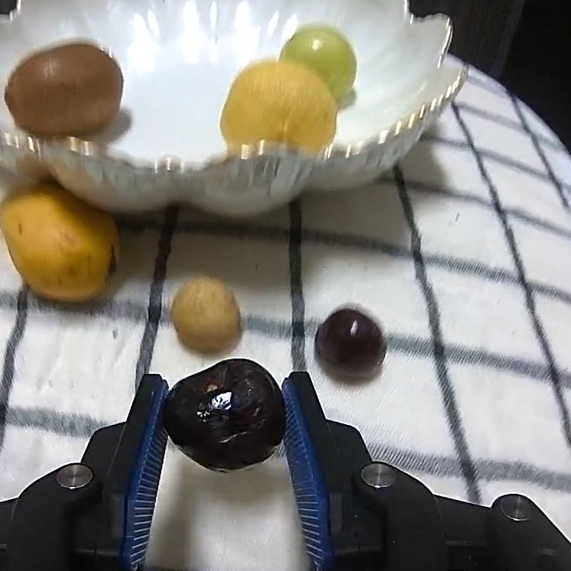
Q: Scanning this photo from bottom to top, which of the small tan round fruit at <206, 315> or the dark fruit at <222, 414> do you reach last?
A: the small tan round fruit
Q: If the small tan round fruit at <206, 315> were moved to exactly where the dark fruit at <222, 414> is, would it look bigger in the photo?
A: yes
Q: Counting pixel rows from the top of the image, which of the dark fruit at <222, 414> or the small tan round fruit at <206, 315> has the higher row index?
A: the dark fruit
